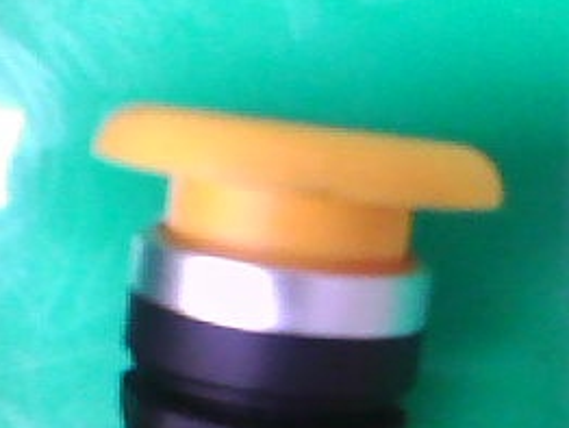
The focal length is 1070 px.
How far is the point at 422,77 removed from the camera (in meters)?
0.125

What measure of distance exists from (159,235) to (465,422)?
49 millimetres

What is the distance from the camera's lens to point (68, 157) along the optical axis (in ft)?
0.397

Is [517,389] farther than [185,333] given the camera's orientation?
Yes

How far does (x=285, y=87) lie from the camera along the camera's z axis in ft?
0.405

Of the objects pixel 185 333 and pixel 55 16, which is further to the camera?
pixel 55 16

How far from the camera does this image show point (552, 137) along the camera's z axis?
12.7cm

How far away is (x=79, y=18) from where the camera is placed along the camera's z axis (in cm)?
12.1

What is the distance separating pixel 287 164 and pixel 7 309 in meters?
0.046

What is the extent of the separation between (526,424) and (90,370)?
0.170 ft

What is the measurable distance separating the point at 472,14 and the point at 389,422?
0.051 m

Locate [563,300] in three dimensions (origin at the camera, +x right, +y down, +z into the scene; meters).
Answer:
(0.033, 0.010, 0.128)

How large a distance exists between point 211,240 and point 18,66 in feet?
0.128

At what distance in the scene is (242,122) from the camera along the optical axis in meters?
0.093

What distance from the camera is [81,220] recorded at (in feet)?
0.398

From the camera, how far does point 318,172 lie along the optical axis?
0.091 m

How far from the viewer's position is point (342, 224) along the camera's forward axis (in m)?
0.095

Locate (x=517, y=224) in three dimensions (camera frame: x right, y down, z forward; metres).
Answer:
(0.027, 0.001, 0.127)

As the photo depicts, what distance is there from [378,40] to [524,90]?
0.058 ft

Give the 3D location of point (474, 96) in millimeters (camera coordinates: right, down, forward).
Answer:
(22, -13, 126)
